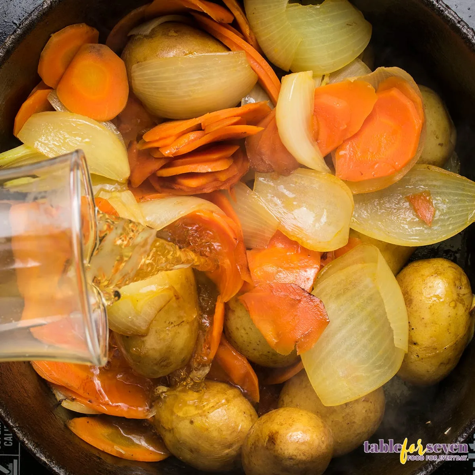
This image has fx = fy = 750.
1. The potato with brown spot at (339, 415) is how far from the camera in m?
0.295 m.
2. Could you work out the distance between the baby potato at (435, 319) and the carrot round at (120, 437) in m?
0.136 m.
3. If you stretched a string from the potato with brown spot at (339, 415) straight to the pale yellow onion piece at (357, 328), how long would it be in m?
0.035 m.
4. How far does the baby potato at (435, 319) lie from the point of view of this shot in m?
0.291 m.
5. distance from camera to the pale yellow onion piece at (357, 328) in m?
0.293 m.
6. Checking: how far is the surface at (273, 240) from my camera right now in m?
0.308 m.
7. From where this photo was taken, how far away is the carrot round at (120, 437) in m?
0.309 m.
